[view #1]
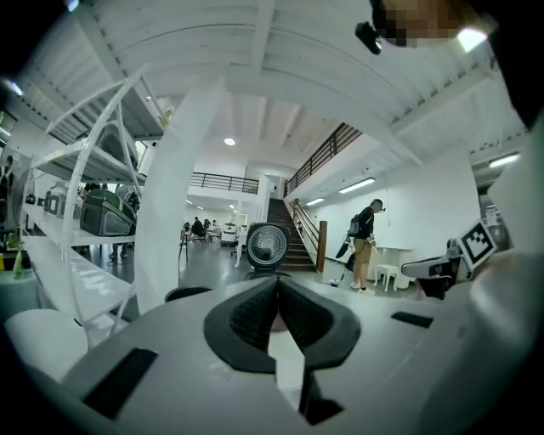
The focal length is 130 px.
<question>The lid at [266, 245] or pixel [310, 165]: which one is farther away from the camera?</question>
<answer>pixel [310, 165]</answer>
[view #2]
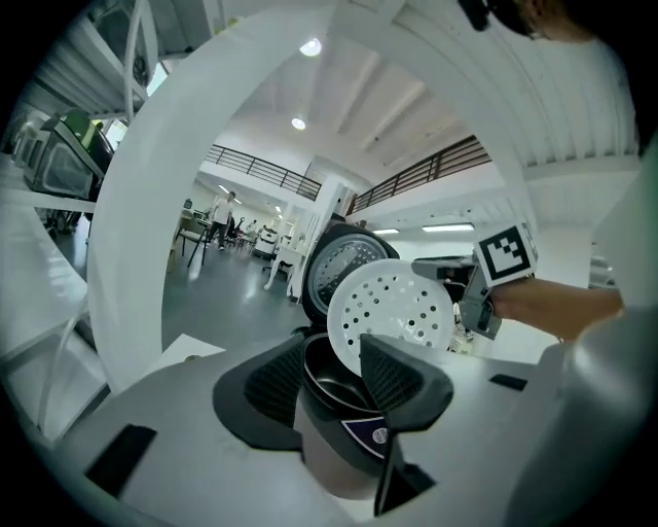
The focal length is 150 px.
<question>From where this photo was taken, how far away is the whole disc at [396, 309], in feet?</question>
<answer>0.8 feet</answer>
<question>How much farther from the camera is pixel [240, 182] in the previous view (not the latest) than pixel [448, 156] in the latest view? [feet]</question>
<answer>13.1 feet</answer>
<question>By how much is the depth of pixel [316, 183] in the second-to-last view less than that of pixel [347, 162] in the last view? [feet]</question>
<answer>6.2 feet</answer>
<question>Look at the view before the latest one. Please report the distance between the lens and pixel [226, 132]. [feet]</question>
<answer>17.6 feet</answer>
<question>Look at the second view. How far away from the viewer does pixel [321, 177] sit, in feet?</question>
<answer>18.7 feet</answer>
